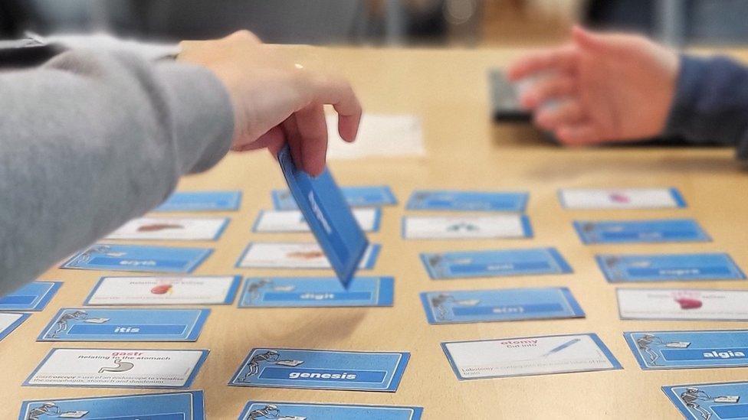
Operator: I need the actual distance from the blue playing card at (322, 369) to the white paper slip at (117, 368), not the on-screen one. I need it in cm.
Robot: 10.4cm.
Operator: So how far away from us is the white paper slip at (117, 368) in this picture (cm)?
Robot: 64.1cm.
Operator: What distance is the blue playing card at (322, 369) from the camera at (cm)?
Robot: 64.2cm.
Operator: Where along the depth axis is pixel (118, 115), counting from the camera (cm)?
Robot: 55.9cm.
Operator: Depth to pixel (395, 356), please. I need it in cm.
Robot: 65.4cm.
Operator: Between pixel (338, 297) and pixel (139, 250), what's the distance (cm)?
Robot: 13.7cm.
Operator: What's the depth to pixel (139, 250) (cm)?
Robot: 77.4cm.
